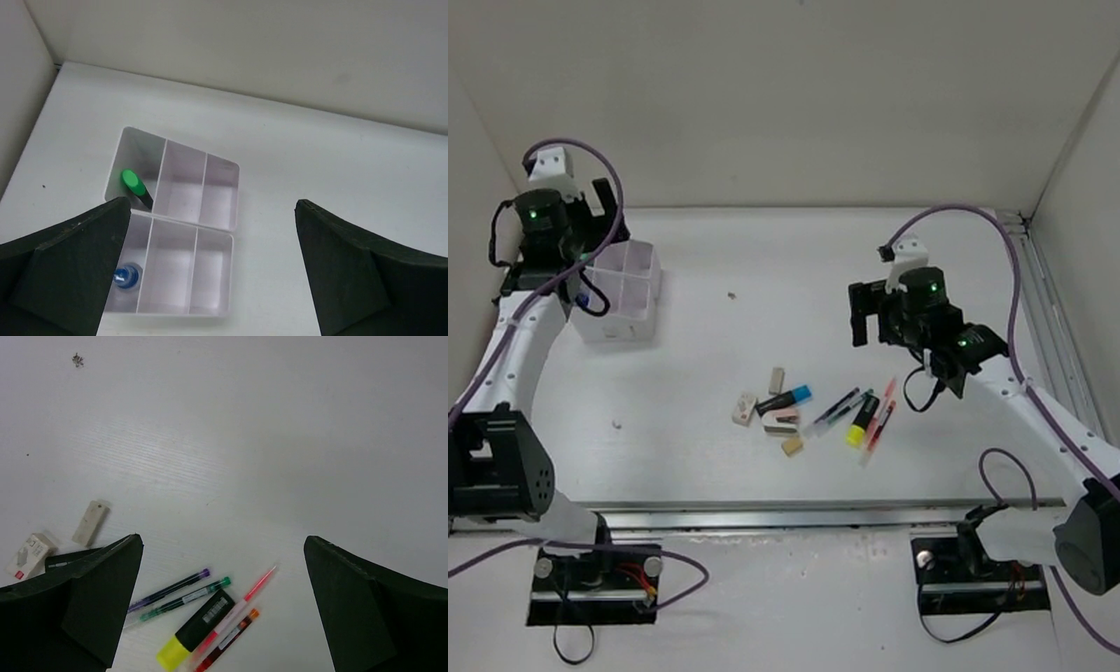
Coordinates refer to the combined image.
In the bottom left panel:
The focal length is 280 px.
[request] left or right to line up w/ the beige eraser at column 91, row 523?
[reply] left
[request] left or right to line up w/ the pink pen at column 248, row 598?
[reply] right
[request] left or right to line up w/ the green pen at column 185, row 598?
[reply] left
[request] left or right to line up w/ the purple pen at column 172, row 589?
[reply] left
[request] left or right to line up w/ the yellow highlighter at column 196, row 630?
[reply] left
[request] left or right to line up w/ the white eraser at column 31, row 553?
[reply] left
